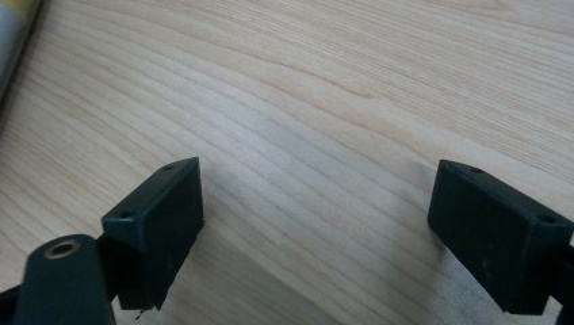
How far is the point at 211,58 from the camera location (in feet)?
0.46

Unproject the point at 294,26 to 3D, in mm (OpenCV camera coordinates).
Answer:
(4, -69, 149)

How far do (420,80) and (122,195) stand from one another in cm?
13.2

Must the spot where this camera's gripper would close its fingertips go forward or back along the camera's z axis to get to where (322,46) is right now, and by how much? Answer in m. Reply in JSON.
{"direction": "forward", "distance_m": 0.030}

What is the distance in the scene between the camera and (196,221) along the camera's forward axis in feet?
0.31

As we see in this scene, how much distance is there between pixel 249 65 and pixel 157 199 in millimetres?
89

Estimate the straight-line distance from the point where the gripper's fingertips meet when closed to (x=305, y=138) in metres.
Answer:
0.02

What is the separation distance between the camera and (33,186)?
108 millimetres

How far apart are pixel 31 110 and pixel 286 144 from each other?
0.361ft

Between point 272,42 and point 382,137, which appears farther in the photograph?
point 272,42

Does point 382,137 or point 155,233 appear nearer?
point 155,233

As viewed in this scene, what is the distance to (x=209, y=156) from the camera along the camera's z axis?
4.49 inches

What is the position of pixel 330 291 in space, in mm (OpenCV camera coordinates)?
(14, 40, 91)

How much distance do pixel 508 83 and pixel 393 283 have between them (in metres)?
0.11

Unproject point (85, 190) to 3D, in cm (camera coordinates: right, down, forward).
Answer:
(-7.4, 1.0, 10.8)

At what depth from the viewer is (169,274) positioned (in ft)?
0.23

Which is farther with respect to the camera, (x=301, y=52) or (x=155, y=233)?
(x=301, y=52)

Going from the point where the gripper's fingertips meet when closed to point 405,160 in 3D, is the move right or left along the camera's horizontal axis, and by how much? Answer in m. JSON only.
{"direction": "right", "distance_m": 0.037}

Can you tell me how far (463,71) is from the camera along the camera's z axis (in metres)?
0.13

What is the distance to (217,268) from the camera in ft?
0.31

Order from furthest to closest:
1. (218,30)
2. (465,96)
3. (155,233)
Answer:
(218,30)
(465,96)
(155,233)

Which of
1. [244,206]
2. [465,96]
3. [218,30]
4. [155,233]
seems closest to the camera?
[155,233]

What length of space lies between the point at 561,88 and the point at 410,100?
0.223ft

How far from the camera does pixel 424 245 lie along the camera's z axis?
98 millimetres

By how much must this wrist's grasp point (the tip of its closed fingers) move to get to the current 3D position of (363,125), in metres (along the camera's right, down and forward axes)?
(0.023, -0.022, 0.008)

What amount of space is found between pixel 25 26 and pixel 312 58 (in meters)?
0.14

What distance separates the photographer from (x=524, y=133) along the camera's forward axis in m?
0.12
